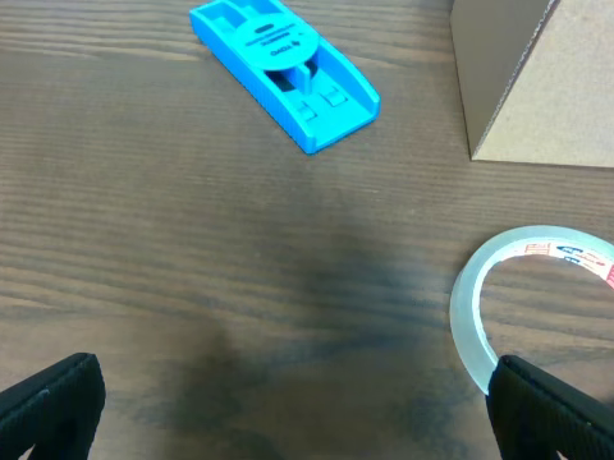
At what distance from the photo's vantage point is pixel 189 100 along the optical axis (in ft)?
0.856

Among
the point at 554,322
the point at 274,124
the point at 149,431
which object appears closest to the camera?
the point at 149,431

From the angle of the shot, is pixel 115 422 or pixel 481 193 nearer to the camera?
pixel 115 422

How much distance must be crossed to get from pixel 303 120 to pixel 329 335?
0.379ft

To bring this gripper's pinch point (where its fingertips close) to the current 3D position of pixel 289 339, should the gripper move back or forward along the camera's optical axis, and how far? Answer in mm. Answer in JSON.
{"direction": "forward", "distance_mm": 89}

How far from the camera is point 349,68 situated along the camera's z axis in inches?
9.46

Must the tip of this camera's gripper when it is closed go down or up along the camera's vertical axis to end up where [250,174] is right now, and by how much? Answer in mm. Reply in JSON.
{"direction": "up", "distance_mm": 65}

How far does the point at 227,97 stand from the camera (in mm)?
261

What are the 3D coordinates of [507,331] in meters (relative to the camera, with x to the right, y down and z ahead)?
(0.089, 0.045, 0.187)

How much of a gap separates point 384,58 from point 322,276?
16.6 centimetres

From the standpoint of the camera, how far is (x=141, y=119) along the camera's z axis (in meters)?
0.252

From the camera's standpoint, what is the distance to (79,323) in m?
0.187

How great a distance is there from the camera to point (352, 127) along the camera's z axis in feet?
0.783

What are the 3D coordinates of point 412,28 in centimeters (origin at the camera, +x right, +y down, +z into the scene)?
(7.5, -14.3, 29.7)

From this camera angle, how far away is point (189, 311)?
7.50 inches

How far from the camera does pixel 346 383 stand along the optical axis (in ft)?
0.574

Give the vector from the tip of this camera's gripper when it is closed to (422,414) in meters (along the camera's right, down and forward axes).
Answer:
(0.051, 0.041, 0.074)

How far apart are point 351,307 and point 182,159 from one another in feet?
0.418

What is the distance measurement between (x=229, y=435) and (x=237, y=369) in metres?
0.026

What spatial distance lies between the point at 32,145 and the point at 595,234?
316mm

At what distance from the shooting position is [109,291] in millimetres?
195

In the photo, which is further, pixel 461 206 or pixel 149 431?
pixel 461 206

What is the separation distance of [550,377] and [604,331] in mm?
135

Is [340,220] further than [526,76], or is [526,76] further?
[340,220]

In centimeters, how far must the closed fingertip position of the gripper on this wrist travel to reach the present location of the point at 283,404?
8.5

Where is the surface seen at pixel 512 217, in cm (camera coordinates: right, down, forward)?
(10.5, -0.6, 21.7)

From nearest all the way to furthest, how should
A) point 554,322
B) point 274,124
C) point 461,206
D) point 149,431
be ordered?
point 149,431, point 554,322, point 461,206, point 274,124
